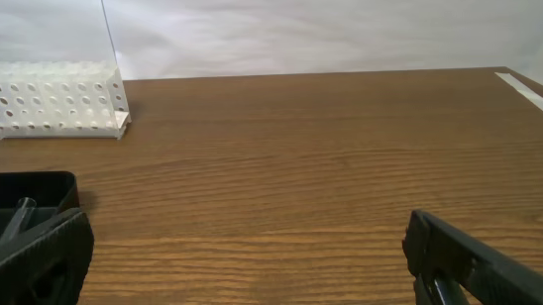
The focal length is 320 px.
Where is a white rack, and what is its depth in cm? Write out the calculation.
Pixel: (47, 100)
Edge pixels: (50, 62), (50, 137)
Apparent size = 137 - 62 = 75 px
Physical size ≈ 10.3 cm
Depth = focal length · physical size / apparent size = 320 · 10.3 / 75 = 43.9 cm
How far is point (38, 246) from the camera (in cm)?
7.6
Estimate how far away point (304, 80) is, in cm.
60.2
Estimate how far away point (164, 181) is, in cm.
37.3
